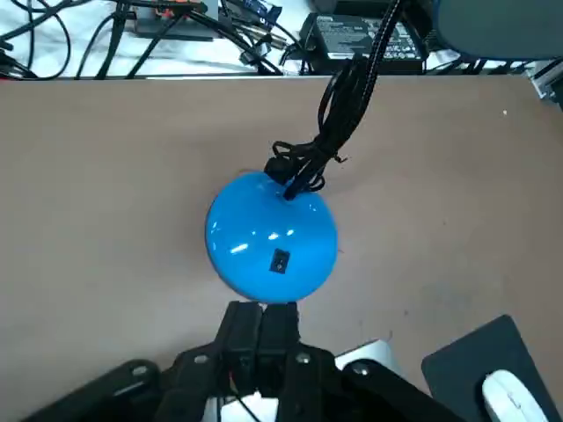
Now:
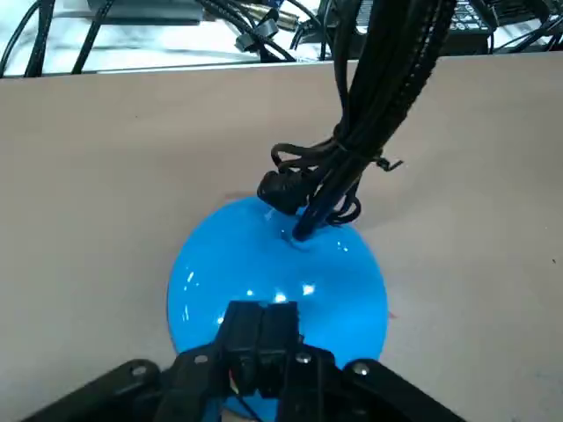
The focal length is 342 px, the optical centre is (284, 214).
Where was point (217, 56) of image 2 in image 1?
[226, 67]
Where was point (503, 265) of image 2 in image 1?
[413, 224]
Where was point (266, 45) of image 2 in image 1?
[262, 61]
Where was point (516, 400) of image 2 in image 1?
[409, 302]
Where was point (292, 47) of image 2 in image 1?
[281, 64]
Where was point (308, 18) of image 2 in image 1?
[293, 41]
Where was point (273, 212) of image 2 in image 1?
[271, 182]
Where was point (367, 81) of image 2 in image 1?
[332, 121]
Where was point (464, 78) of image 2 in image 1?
[402, 93]
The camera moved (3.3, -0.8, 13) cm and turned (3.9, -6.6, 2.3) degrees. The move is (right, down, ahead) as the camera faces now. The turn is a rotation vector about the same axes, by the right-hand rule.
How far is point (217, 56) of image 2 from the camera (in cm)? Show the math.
Same point in image 1: (226, 67)
Lens distortion: small
With the camera's turn undone = (226, 67) rotated by (-3.9, 6.6, -2.3) degrees = (262, 97)
Disparity in x = 262 - 217 = 45 px
Pixels from centre = 262 - 284 = -22 px
Depth = (focal length * move right - pixels from centre * move ahead) / disparity = (342 * 3.3 - (-22) * 13) / 45 = (1128.6 - (-286)) / 45 = 1414.6 / 45 = 31.4 cm
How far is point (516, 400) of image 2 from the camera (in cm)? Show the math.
Same point in image 1: (409, 302)
Lens distortion: small
With the camera's turn undone = (409, 302) rotated by (-3.9, 6.6, -2.3) degrees = (463, 326)
Disparity in y = 326 - 400 = -74 px
Pixels from centre = 326 - 214 = 112 px
Depth = (focal length * move down - pixels from centre * move ahead) / disparity = (342 * (-0.8) - 112 * 13) / (-74) = (-273.6 - 1456) / (-74) = -1729.6 / (-74) = 23.4 cm
